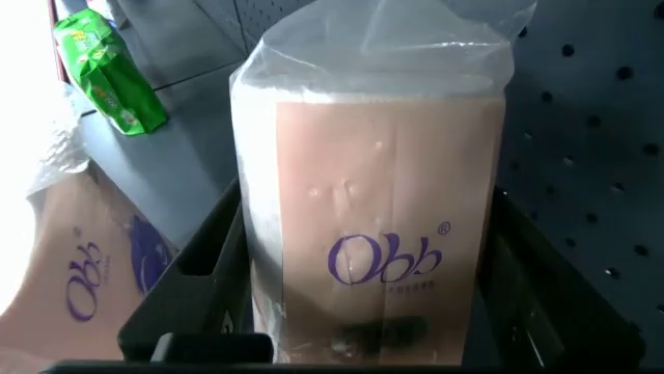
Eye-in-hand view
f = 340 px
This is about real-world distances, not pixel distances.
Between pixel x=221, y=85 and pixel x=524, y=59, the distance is nineteen inches.
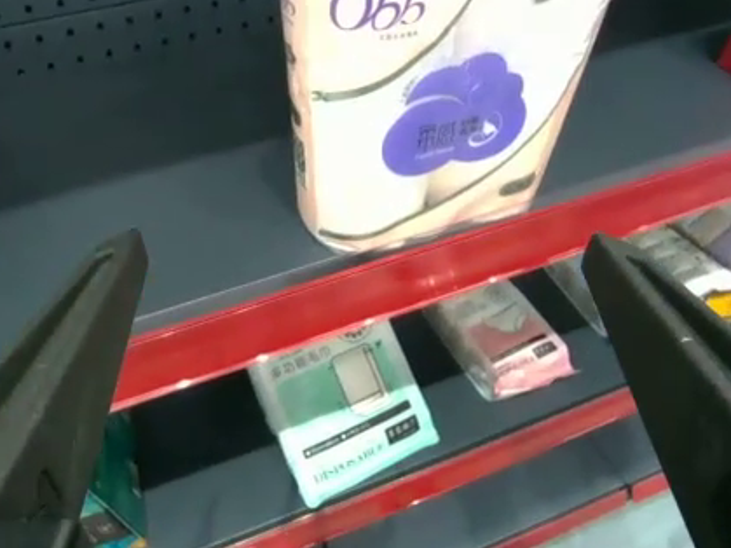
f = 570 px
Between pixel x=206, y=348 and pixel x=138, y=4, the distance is twelve inches.
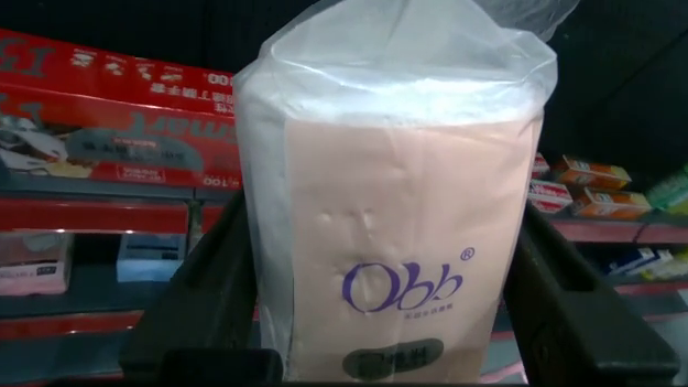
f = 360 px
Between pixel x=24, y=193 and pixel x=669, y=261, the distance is sixty-four inches.
